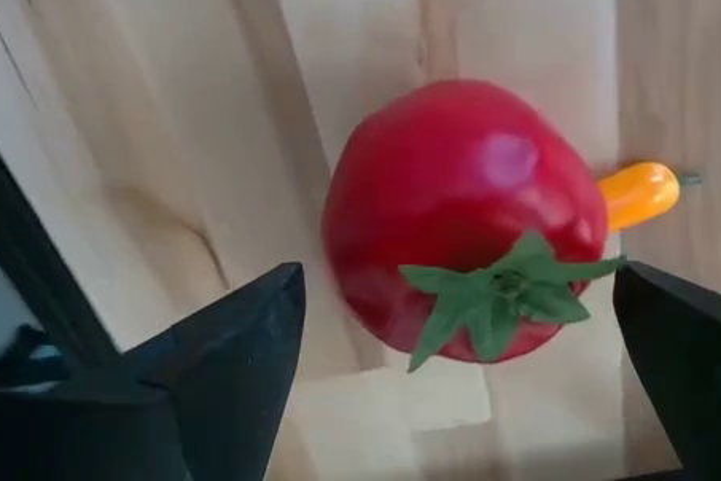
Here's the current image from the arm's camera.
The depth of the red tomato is 101 mm.
